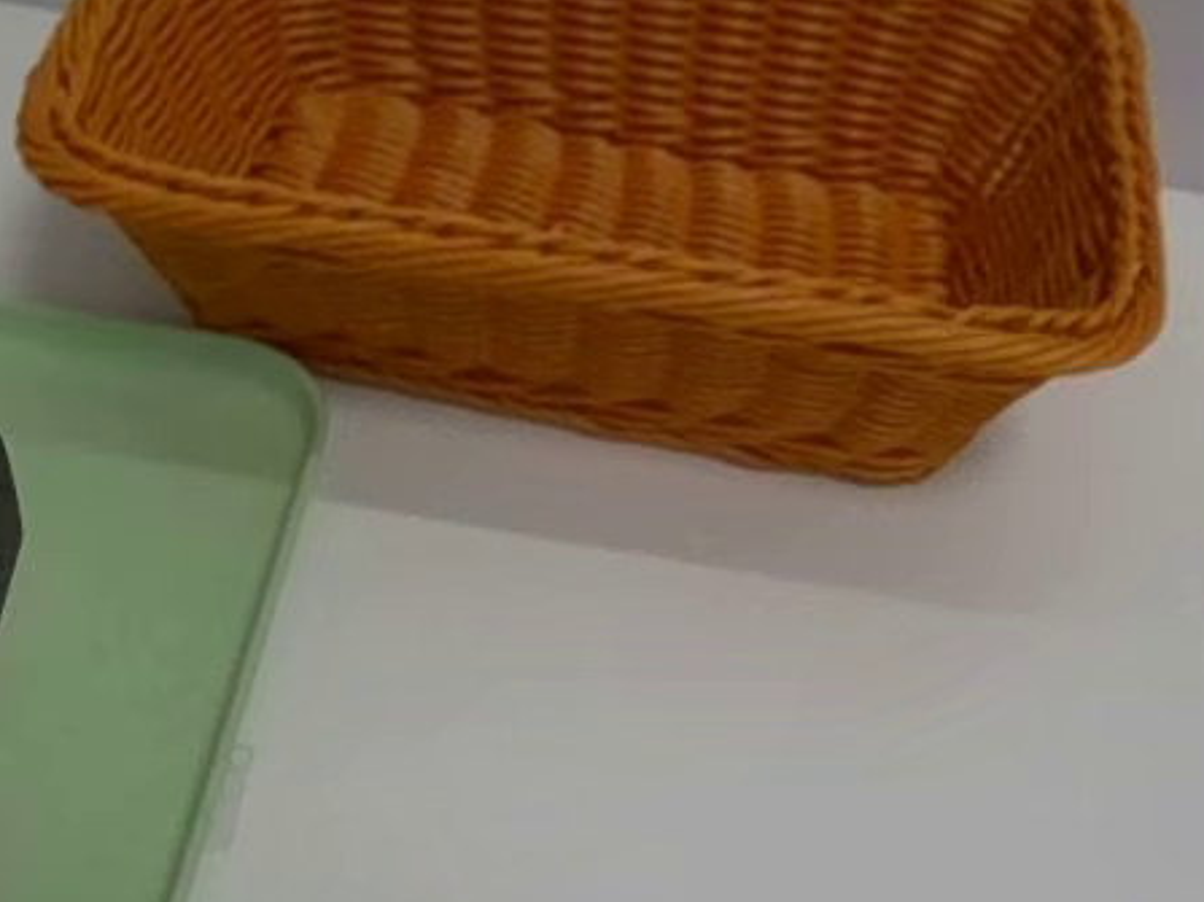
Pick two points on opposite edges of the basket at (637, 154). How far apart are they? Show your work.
Real size ≈ 28.7 cm
Edges: (50, 49), (1160, 251)
Size in the image = √((1160 - 50)² + (251 - 49)²) = 1128 px
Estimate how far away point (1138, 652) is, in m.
0.465
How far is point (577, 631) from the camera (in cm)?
45.3
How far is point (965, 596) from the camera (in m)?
0.473
